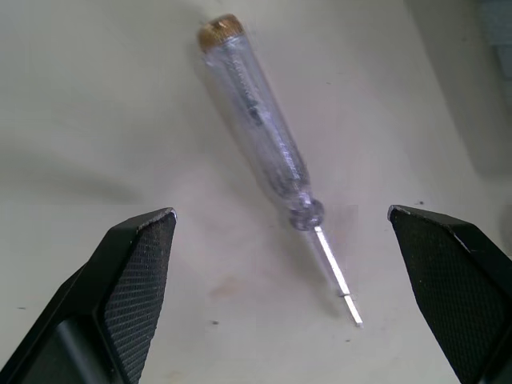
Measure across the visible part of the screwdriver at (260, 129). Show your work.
Physical size: about 10.5 cm
Edge pixels: (211, 21), (333, 289)
Apparent size = sqrt((333 - 211)^2 + (289 - 21)^2) = 294 px
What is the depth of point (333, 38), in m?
0.093
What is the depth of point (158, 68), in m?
0.091
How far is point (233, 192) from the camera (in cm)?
10.8
